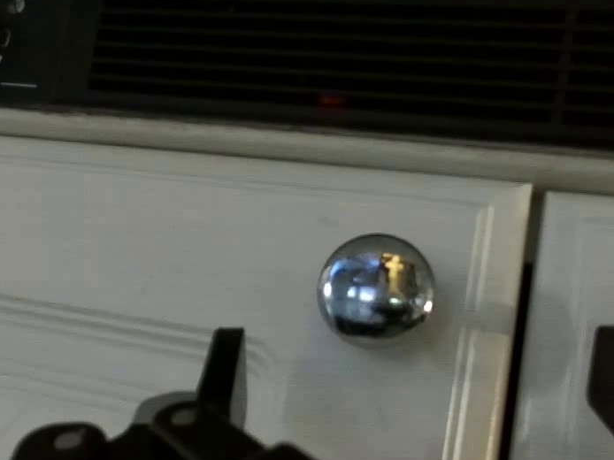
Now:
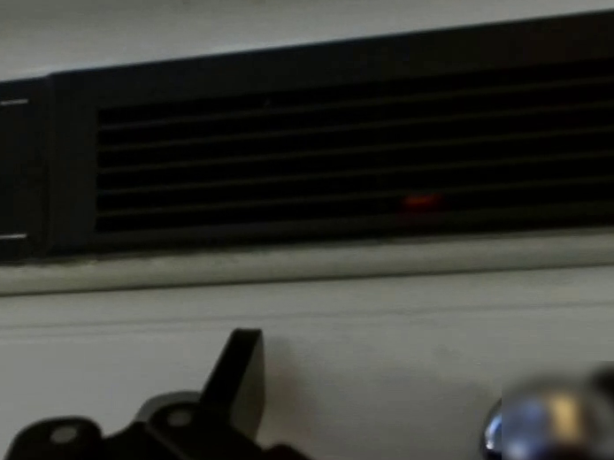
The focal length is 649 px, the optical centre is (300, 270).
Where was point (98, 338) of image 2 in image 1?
[78, 174]
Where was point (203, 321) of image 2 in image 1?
[156, 173]
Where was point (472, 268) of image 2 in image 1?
[363, 161]
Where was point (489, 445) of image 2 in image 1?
[332, 281]
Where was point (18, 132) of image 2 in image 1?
[43, 5]
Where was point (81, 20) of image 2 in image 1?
out of view
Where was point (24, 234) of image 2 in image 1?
[35, 85]
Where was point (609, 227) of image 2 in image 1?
[462, 139]
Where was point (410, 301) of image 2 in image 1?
[311, 179]
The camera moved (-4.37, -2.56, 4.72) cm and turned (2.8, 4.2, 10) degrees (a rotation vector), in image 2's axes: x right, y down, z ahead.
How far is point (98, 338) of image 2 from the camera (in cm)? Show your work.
In image 1: (78, 174)
Lens distortion: small
Without the rotation = (78, 174) rotated by (-2.8, -4.2, -10) degrees = (14, 249)
Disparity in y = 249 - 338 = -89 px
Pixels from centre = 249 - 270 = -21 px
Depth = (focal length · move down - pixels from centre · move ahead) / disparity = (649 · (-2.56) - (-21) · 4.72) / (-89) = (-1661.44 - (-99.12)) / (-89) = -1562.32 / (-89) = 17.6 cm
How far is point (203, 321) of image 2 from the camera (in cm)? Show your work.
In image 1: (156, 173)
Lens distortion: small
Without the rotation = (156, 173) rotated by (-2.8, -4.2, -10) degrees = (94, 234)
Disparity in x = 94 - 203 = -109 px
Pixels from centre = 94 - 300 = -206 px
Depth = (focal length · move right - pixels from centre · move ahead) / disparity = (649 · (-4.37) - (-206) · 4.72) / (-109) = (-2836.13 - (-972.32)) / (-109) = -1863.81 / (-109) = 17.1 cm
